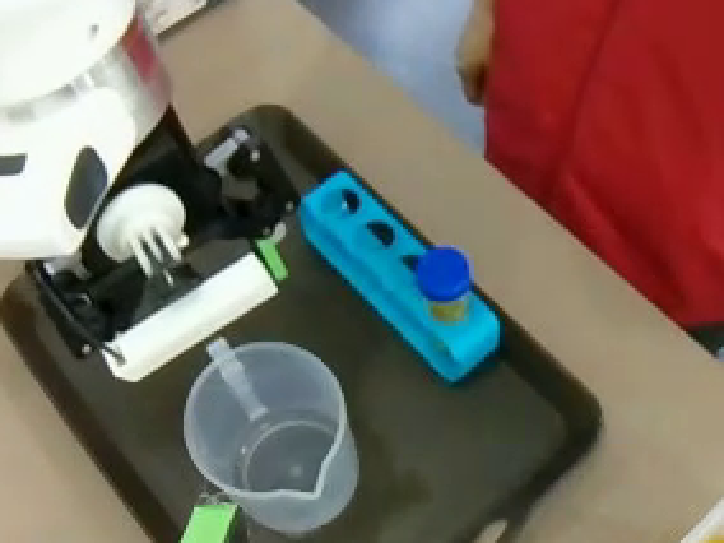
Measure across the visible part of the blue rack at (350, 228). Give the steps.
Physical span ≈ 17.4 cm
Edge pixels: (314, 191), (484, 360)
Apparent span = √((484 − 314)² + (360 − 191)²) = 240 px
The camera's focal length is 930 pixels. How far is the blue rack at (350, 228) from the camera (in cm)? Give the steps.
Depth = focal length × physical span / apparent span = 930 × 17.4 / 240 = 67.4 cm
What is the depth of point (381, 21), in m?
2.068
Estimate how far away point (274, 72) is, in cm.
79.5
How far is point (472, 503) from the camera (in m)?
0.606
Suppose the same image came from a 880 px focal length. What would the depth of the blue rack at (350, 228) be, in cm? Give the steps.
Depth = focal length × physical span / apparent span = 880 × 17.4 / 240 = 63.8 cm
